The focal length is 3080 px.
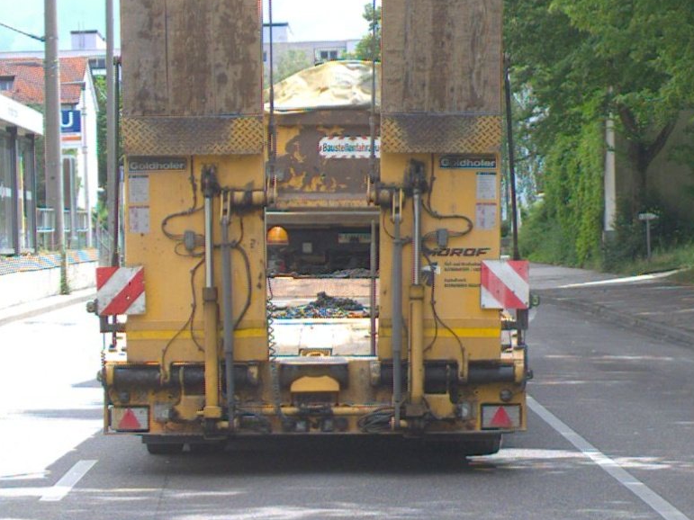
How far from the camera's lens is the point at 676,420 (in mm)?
24130

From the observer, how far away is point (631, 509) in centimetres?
1666

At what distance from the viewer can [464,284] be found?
58.4ft

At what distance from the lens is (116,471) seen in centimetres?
1913

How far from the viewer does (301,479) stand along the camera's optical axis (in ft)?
60.5

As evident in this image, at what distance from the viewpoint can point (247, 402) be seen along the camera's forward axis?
1792cm

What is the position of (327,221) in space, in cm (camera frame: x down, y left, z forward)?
(-36, 19, 2890)

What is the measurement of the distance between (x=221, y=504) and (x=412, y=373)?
1418 mm

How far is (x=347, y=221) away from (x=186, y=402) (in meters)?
10.9

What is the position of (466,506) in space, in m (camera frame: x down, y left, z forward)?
(1.35, -0.66, 17.00)

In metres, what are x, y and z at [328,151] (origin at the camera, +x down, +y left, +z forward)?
(-1.01, 0.18, 28.96)

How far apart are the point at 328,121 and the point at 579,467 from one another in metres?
9.92

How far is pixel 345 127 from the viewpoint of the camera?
95.0ft

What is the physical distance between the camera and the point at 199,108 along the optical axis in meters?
17.7

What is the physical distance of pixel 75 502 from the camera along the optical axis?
17.0m
